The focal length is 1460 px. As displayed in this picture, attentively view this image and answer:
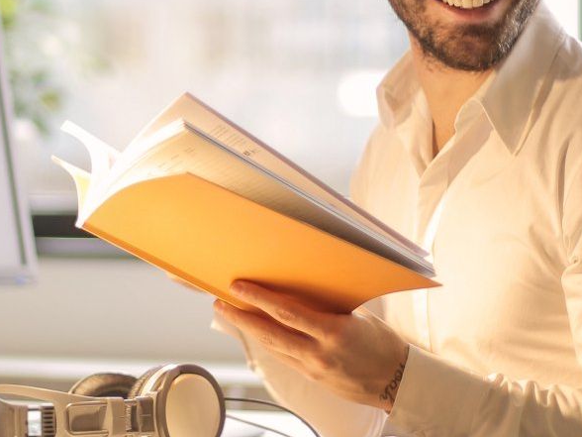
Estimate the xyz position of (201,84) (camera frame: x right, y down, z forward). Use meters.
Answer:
(-0.18, -0.26, 2.86)

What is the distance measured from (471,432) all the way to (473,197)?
33 centimetres

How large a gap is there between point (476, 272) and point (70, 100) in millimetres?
1541

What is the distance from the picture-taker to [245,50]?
9.31ft

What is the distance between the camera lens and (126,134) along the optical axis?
2917 millimetres

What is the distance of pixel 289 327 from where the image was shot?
1.34 m

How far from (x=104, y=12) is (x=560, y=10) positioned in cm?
92

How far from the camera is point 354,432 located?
1655 mm

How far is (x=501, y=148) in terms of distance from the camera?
1.56 m

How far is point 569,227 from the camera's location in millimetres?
1428

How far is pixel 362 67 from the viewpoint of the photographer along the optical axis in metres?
2.76

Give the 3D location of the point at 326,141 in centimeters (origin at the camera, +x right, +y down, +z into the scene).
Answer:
(6, -15, 278)

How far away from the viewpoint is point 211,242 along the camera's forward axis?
4.13ft

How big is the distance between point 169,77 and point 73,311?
0.51 metres

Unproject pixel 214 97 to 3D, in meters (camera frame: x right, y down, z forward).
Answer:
(-0.15, -0.24, 2.84)

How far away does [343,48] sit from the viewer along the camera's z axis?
278 centimetres

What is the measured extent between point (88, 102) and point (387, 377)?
5.61ft

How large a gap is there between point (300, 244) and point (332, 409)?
0.49m
